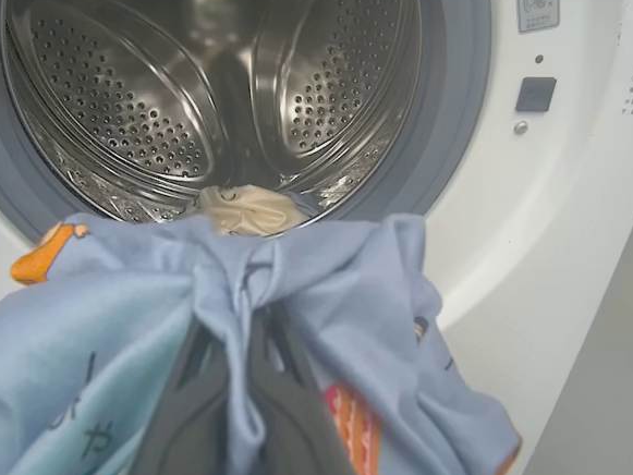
more remote of the spot at <519, 37> and the spot at <507, 287> ... spot at <507, 287>
point-to-point distance the spot at <507, 287>–the spot at <354, 355> (cm) ... 34
straight-line distance the spot at <583, 227> to the spot at <557, 64> (cm) ... 12
farther from lens, the spot at <601, 419> or the spot at <557, 64> ... spot at <601, 419>
